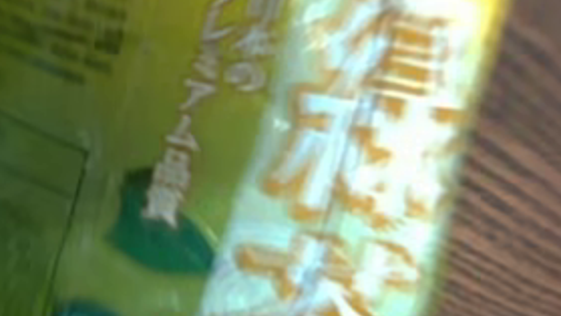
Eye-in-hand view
<question>Find the depth of the point at (155, 59). Give it in m.</question>
<answer>Maybe 0.063 m.</answer>
<question>the depth at the point at (559, 67) (m)?</question>
<answer>The depth is 0.142 m.</answer>
<question>What's the depth of the point at (539, 254) in this frame (m)?</question>
<answer>0.159 m from the camera.</answer>
